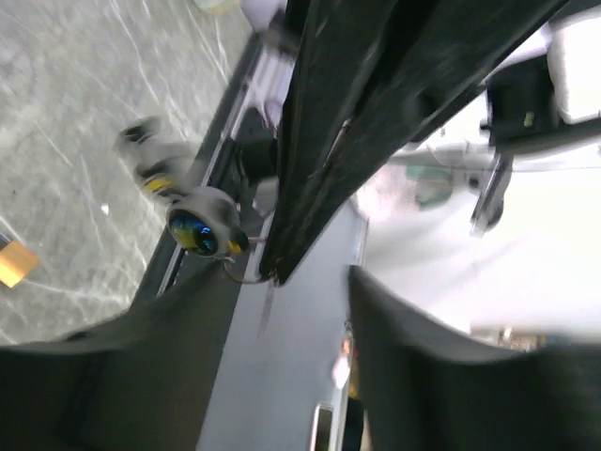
Q: Estimate the camera's range to point 204,102. (in cm)
A: 50.9
Q: How far does point 362,53 lie from the point of view of this shot in cm?
A: 9.1
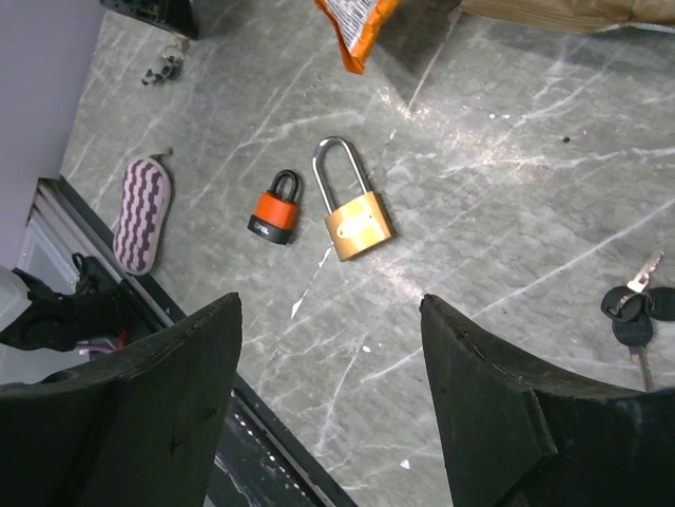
Q: Estimate the camera's range to point 115,323. (in cm)
A: 56.2
Q: How far does point 131,374 lie from the point of view of this shot in cm?
A: 7.7
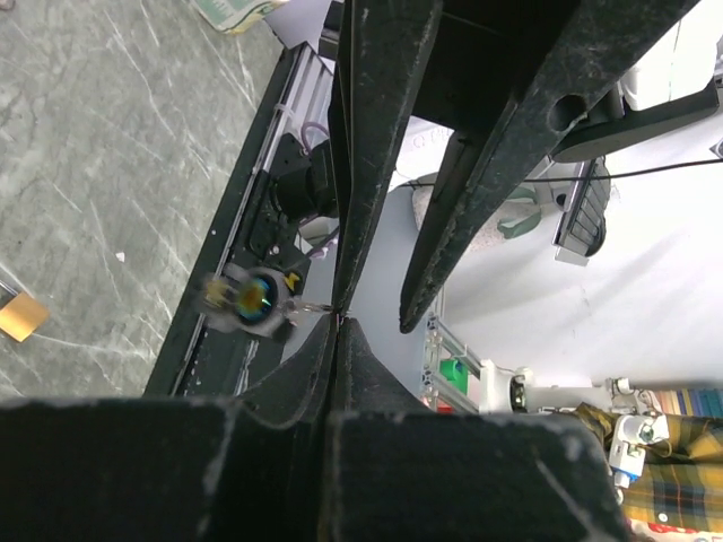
Q: Estimate the camera's range to point 67,383. (in cm)
A: 35.7
Q: How far does point 530,334 lie from the point of view of this shot in cm?
A: 168.0
